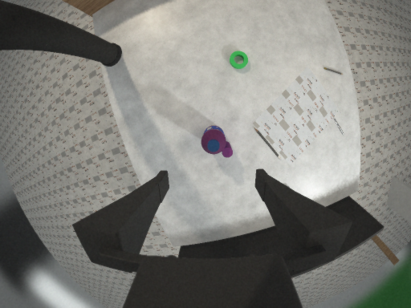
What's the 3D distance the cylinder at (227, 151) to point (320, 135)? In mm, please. 372 mm
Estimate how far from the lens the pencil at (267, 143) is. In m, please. 0.543 m
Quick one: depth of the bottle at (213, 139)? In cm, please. 40.9 cm
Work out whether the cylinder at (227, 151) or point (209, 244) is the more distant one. Point (209, 244)
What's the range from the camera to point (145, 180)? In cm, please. 61.4 cm
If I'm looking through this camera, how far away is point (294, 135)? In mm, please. 535 mm
